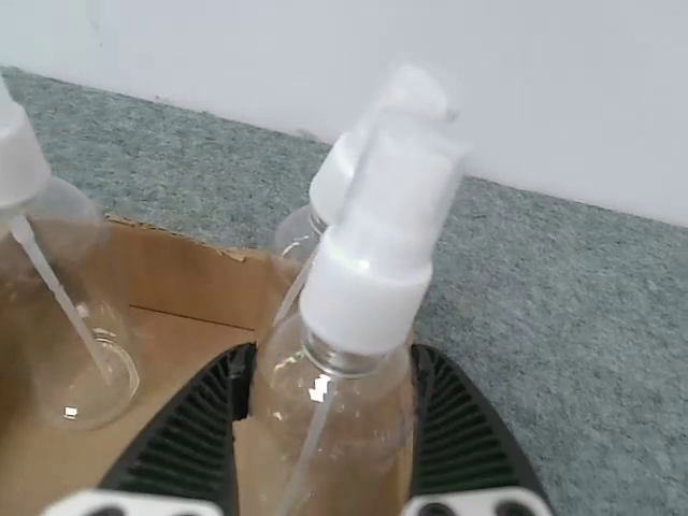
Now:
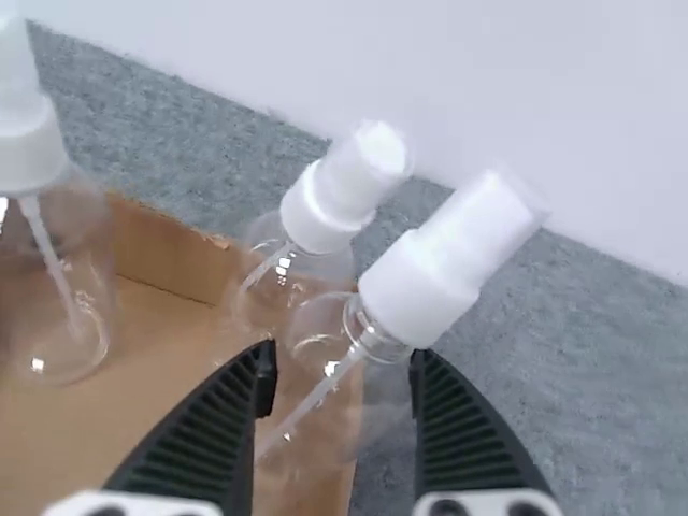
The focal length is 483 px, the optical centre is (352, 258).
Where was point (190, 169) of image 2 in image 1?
[230, 197]
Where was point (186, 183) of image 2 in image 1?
[227, 211]
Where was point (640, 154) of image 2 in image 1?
out of view
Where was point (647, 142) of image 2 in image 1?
out of view
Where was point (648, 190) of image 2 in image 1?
out of view
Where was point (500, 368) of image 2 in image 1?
[584, 360]
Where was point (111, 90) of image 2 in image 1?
[144, 134]
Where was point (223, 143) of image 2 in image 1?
[258, 168]
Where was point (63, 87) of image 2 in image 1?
[99, 138]
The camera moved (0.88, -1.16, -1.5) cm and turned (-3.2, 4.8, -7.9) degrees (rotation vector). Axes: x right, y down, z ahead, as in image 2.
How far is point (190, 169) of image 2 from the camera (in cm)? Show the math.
Same point in image 1: (230, 197)
Lens distortion: small
With the camera's turn undone = (230, 197) rotated by (3.2, -4.8, 7.9) degrees = (196, 148)
Shift in y = 148 - 169 = -21 px
Pixels from centre = 148 - 258 = -110 px
Depth = (focal length · move down - pixels from centre · move ahead) / shift = (483 · (-1.16) - (-110) · (-1.5)) / (-21) = (-560.28 - 165) / (-21) = -725.28 / (-21) = 34.5 cm
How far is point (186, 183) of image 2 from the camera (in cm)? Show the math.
Same point in image 1: (227, 211)
Lens distortion: small
With the camera's turn undone = (227, 211) rotated by (3.2, -4.8, 7.9) degrees = (192, 162)
Shift in y = 162 - 183 = -21 px
Pixels from centre = 162 - 258 = -96 px
Depth = (focal length · move down - pixels from centre · move ahead) / shift = (483 · (-1.16) - (-96) · (-1.5)) / (-21) = (-560.28 - 144) / (-21) = -704.28 / (-21) = 33.5 cm
